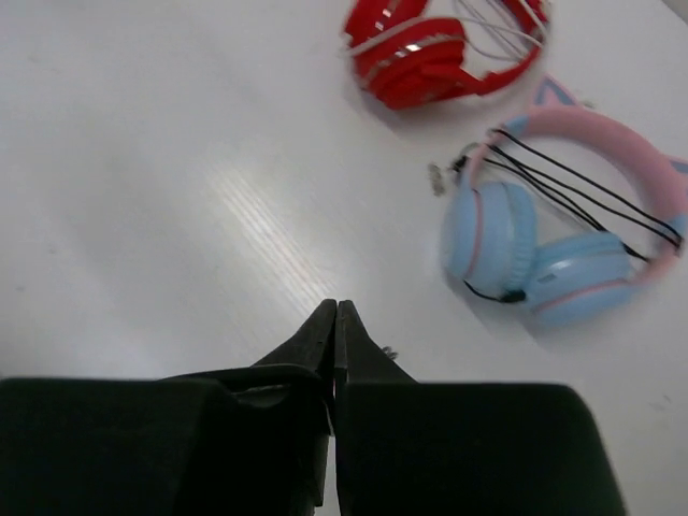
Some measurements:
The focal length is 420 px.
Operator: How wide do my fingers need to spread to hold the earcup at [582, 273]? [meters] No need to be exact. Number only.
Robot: 0.08
